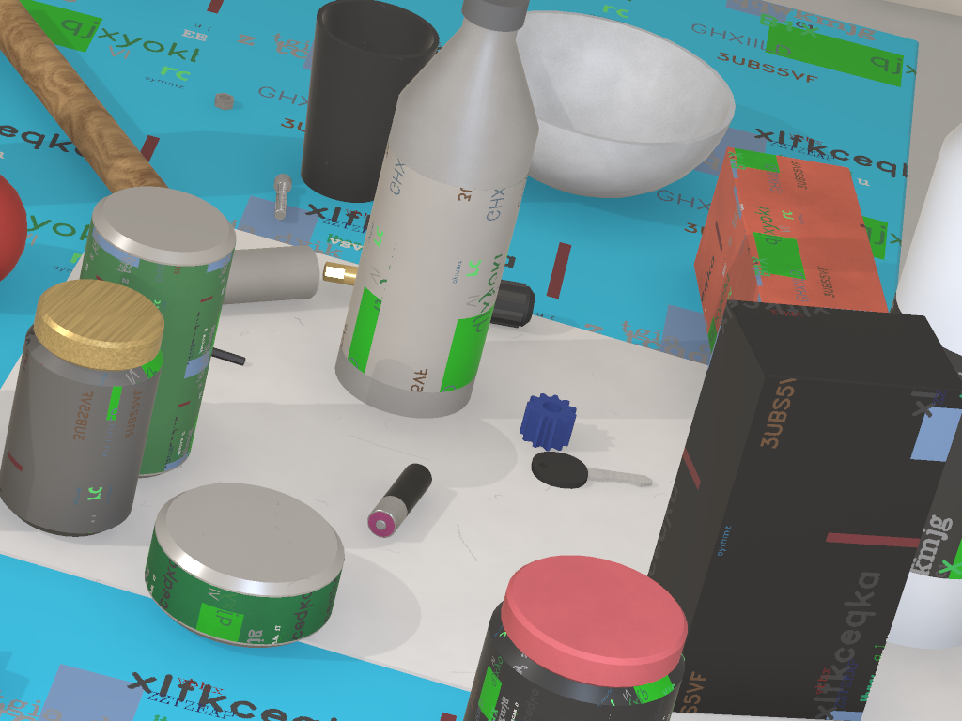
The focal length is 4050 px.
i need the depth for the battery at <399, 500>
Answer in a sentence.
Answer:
The battery at <399, 500> lies at roughly 1.87 m from the camera.
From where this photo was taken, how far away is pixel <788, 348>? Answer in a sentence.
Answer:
The depth of pixel <788, 348> is 1.73 m.
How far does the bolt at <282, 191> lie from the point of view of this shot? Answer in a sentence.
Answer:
The distance from the camera to the bolt at <282, 191> comes out to 2.12 m.
